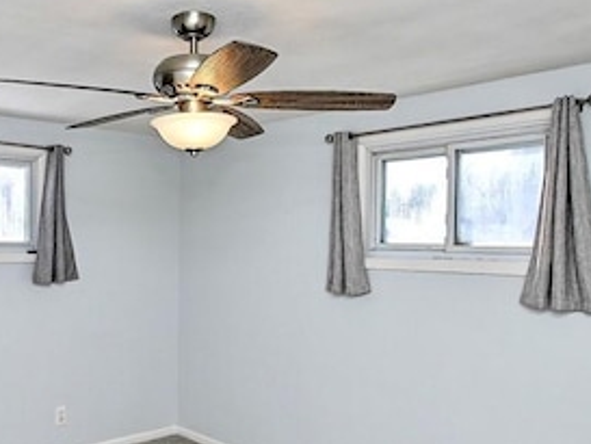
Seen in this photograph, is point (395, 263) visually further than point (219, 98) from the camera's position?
Yes

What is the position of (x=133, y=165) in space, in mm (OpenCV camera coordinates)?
(-1195, -408, 4425)

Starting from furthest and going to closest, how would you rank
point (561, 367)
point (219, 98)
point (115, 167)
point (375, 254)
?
point (115, 167)
point (375, 254)
point (561, 367)
point (219, 98)

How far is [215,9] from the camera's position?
2081mm

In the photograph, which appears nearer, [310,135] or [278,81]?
[278,81]

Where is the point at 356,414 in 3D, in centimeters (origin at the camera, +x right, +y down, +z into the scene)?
(32, 112, 368)

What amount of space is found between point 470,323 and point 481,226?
0.50 metres

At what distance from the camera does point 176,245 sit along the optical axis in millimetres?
4683

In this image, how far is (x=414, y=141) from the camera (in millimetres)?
3542

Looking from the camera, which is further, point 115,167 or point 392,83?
point 115,167

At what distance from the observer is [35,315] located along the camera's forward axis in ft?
12.6

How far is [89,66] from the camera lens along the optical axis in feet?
8.68

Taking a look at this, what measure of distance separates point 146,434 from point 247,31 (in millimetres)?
3261

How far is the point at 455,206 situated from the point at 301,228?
3.05 feet

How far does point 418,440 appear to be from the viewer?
135 inches

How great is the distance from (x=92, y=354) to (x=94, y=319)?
9.6 inches

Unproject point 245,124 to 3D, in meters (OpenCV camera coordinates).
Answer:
(-0.20, -0.36, 2.33)

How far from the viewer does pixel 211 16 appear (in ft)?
6.96

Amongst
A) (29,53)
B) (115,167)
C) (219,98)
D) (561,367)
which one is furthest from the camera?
(115,167)

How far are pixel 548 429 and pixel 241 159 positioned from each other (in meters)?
2.40

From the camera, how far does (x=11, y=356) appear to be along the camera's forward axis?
146 inches

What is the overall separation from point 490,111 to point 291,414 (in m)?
2.11

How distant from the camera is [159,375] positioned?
4572 mm
